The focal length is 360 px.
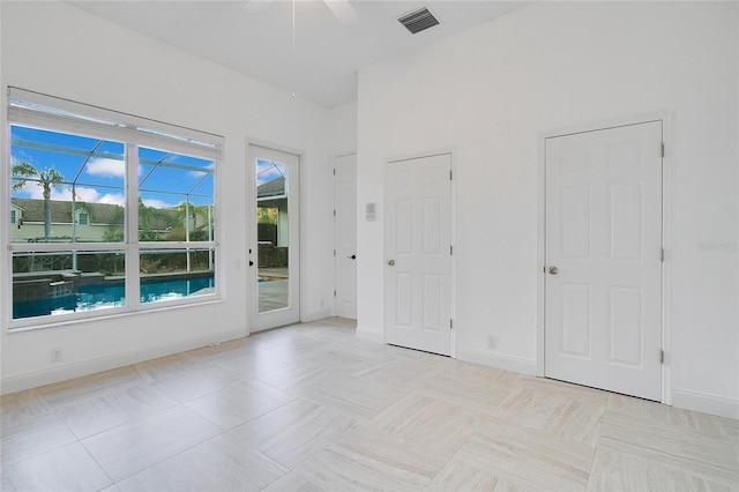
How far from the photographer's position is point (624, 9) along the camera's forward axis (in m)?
2.83

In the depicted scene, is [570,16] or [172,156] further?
[172,156]

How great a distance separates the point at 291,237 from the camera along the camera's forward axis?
17.3ft

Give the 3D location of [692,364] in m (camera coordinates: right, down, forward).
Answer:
(2.37, 0.87, 2.62)

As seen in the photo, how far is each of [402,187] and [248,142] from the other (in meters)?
2.11

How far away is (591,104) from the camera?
297 cm

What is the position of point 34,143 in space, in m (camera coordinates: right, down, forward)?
(-2.91, -0.89, 3.10)

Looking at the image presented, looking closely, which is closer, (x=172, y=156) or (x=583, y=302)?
(x=583, y=302)

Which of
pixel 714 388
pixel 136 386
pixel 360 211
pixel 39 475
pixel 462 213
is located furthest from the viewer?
pixel 360 211

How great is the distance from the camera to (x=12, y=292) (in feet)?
9.65

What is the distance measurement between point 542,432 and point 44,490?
2781 mm

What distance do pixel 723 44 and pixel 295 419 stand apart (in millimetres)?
3966

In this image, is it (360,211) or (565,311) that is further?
(360,211)

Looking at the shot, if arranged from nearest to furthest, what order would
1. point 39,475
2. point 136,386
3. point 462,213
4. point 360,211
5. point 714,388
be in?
point 39,475 < point 714,388 < point 136,386 < point 462,213 < point 360,211

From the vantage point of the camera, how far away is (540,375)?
3.21m

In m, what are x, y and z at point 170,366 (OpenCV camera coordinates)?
(-1.94, 1.18, 3.48)

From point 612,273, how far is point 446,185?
169cm

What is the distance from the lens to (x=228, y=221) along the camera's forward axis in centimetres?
435

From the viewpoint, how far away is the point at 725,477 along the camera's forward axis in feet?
6.14

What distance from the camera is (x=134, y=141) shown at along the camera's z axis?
3.65 m

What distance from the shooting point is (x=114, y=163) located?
141 inches

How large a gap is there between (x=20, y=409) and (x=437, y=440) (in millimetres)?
2988

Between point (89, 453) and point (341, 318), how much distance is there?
3681mm
